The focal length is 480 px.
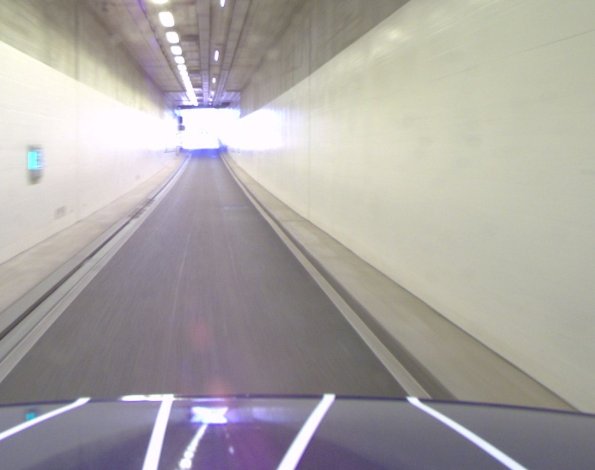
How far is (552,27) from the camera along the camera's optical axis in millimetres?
3177

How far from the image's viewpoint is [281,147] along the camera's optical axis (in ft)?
45.1

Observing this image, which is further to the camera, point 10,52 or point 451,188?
point 10,52

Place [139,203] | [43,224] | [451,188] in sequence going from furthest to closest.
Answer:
1. [139,203]
2. [43,224]
3. [451,188]

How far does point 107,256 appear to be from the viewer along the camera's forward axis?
734 cm

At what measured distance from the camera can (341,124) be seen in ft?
25.1

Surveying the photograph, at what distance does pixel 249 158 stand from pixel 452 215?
1997cm

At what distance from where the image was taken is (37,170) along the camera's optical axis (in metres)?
6.80

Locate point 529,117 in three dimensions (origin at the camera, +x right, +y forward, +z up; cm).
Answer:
(143, 346, 77)

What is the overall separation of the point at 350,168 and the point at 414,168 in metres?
2.16

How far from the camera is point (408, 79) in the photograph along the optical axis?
204 inches

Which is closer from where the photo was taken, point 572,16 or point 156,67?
point 572,16

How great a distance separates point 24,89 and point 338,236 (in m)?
5.42

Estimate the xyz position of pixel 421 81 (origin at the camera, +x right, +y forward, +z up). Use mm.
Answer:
(1147, 4874, 1482)

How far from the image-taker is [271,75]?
15357 mm

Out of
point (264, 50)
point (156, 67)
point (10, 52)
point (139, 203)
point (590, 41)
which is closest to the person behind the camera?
point (590, 41)

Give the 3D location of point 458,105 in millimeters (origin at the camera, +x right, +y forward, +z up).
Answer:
(1268, 4249, 1070)

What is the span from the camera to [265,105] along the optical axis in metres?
17.1

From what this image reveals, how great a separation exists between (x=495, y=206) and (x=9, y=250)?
225 inches

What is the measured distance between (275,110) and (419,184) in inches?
400

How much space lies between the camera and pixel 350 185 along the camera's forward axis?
7.25m

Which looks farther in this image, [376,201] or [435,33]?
[376,201]

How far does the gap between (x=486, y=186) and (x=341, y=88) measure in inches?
161
